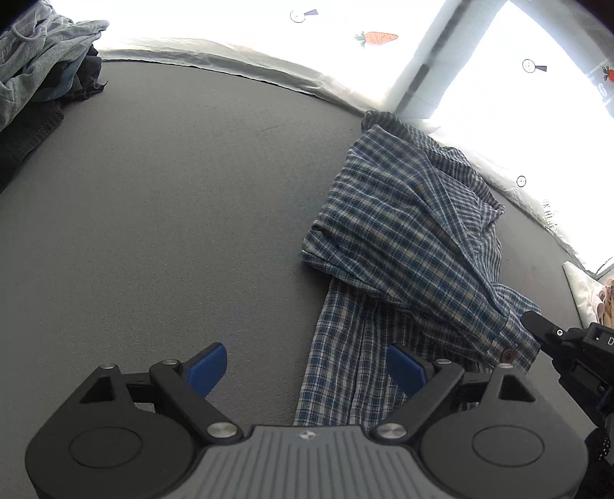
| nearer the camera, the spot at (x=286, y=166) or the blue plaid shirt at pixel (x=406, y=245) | the blue plaid shirt at pixel (x=406, y=245) |
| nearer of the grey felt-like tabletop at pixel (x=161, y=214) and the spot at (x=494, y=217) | the grey felt-like tabletop at pixel (x=161, y=214) |
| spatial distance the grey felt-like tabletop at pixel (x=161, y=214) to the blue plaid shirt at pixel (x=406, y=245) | 0.209 metres |
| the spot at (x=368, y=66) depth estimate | 0.386 metres |
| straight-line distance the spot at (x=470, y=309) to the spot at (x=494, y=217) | 0.260 metres |
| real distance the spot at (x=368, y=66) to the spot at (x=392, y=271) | 0.408 metres |
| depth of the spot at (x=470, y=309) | 0.181 metres |
